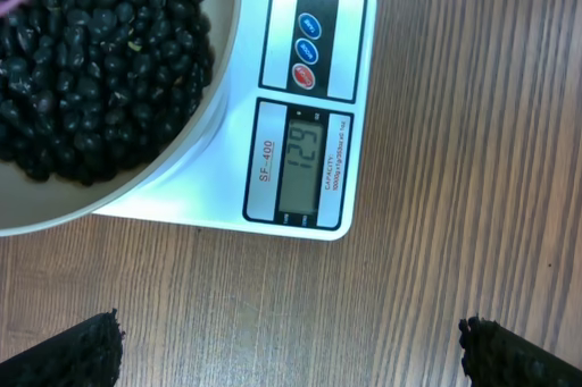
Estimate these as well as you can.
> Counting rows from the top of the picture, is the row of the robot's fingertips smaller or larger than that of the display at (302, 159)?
The row number is larger for the robot's fingertips.
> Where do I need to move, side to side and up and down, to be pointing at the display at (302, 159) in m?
Go 0.001 meters to the right and 0.005 meters up.
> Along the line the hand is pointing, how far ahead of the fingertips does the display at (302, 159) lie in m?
0.124 meters.
